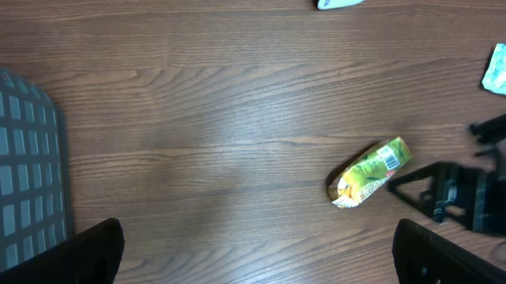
left or right of the gripper, the packet at column 371, row 170? Tell me briefly.
Answer:
Looks like right.
Robot, how far forward along the gripper's pointing direction is the packet at column 371, row 170 from your fingertips, in cm? Tell me briefly.
Answer:
Approx. 26.3 centimeters.
